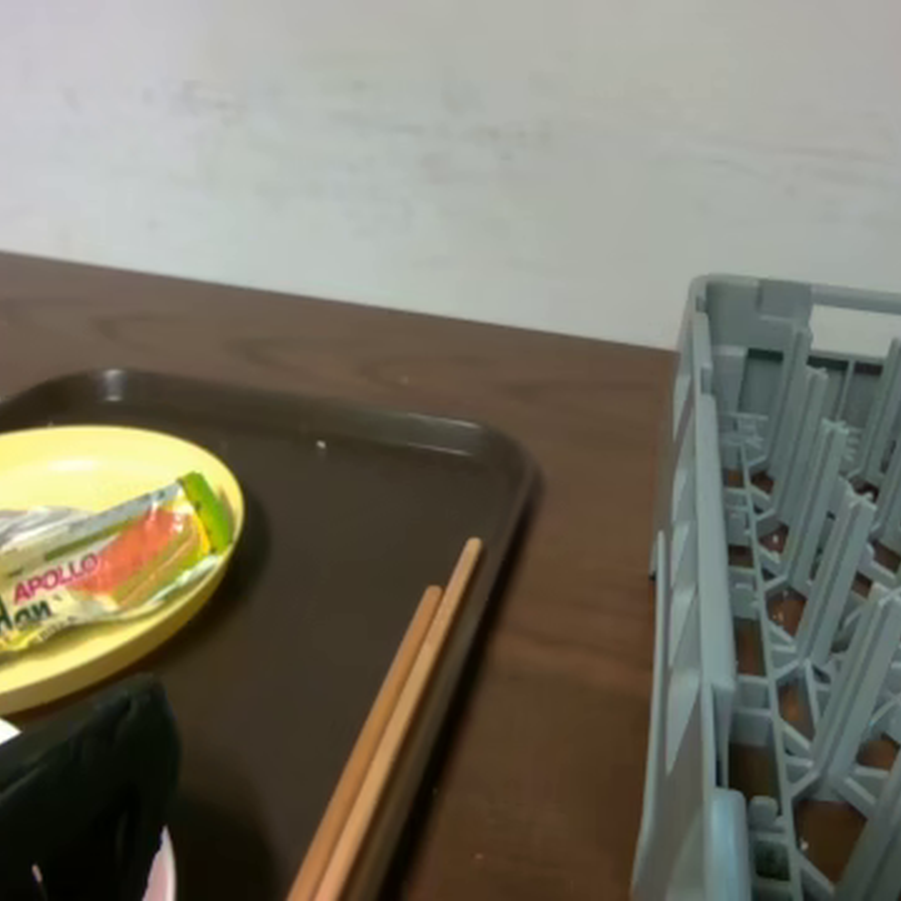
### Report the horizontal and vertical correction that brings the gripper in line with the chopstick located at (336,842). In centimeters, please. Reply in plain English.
The move is 7.0 centimetres to the left and 14.5 centimetres down.

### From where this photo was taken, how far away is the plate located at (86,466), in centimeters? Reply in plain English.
It's about 40.0 centimetres away.

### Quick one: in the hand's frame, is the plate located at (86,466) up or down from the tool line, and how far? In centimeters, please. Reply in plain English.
The up/down move of the end effector in its own frame that lines it up with the plate located at (86,466) is 10.4 centimetres down.

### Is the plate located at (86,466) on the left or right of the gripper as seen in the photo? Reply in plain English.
From what I can see, left.

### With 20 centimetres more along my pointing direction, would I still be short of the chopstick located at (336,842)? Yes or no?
No

